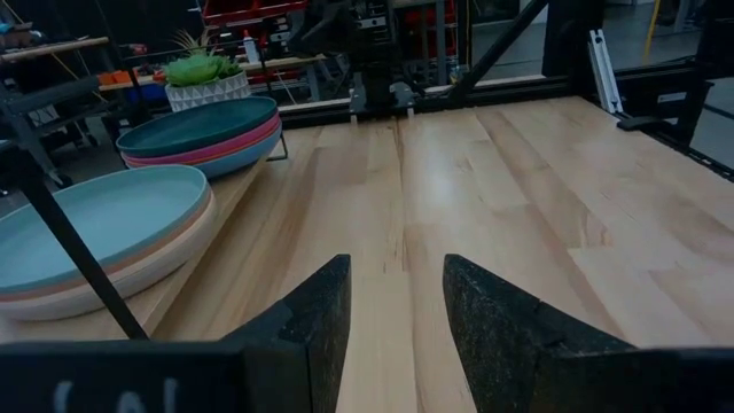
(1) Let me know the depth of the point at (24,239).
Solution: The depth is 13.0 in.
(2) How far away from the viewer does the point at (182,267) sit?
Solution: The point at (182,267) sits about 11.6 in away.
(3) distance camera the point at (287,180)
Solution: About 20.1 in.
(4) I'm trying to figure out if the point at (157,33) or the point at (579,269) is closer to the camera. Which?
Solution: The closer one is the point at (579,269).
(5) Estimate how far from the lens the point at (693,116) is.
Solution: Its depth is about 26.4 in.
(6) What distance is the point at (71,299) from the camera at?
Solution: About 9.3 in from the camera.
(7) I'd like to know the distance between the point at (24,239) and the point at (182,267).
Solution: Just about 6.6 in.
